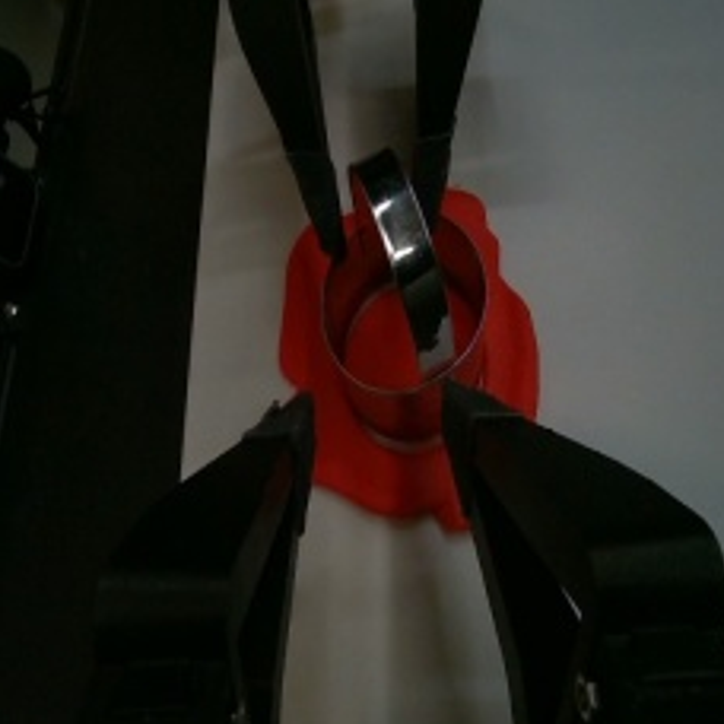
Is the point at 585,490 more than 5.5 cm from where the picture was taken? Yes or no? yes
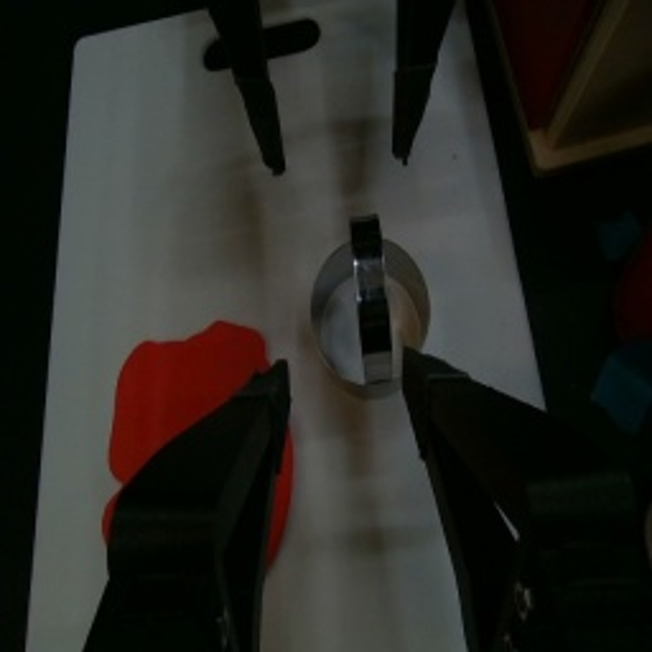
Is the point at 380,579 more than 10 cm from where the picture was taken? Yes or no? yes
